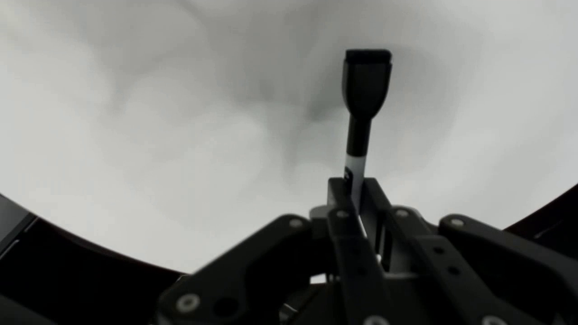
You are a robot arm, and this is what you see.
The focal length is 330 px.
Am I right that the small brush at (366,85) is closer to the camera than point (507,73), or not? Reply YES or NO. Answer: YES.
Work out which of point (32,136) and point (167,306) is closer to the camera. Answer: Point (167,306).
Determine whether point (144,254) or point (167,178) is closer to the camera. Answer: Point (167,178).
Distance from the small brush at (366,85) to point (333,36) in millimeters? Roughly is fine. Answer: Around 79 millimetres.
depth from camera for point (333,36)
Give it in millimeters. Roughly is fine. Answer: Around 208 millimetres.
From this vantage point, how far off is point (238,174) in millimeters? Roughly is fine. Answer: Around 285 millimetres.
